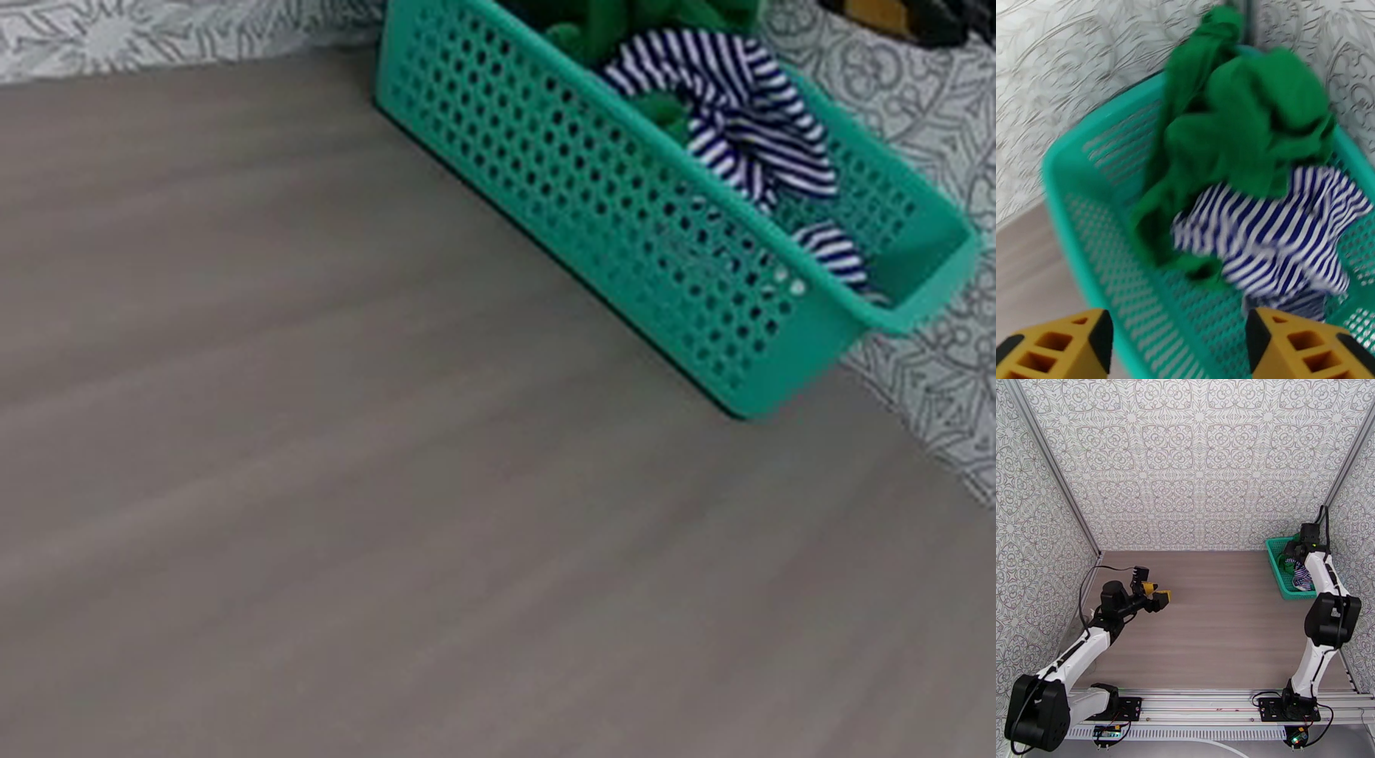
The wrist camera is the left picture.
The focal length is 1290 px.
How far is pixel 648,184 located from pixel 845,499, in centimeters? About 21.6 centimeters apart.
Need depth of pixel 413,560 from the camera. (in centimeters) I'd say 48.8 centimeters.
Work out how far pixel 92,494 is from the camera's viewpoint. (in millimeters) About 429 millimeters.
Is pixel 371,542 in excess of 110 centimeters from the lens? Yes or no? no
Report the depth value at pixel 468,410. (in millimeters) 586 millimeters or so.
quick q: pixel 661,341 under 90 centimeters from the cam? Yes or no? yes
